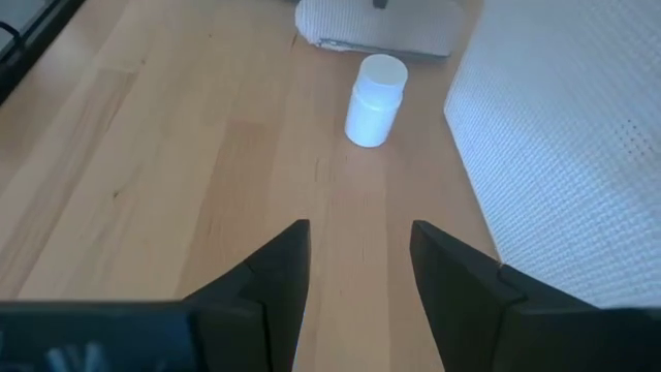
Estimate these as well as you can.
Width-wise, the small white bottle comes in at 0.037 m.
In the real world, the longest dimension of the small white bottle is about 0.075 m.
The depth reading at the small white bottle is 0.247 m.
